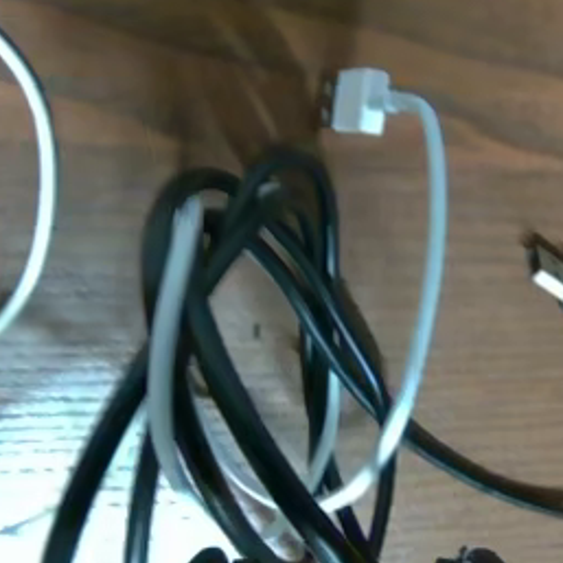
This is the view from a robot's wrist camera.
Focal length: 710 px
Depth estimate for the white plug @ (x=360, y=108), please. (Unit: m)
approx. 0.173m
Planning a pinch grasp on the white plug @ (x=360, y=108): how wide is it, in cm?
approx. 1.4cm
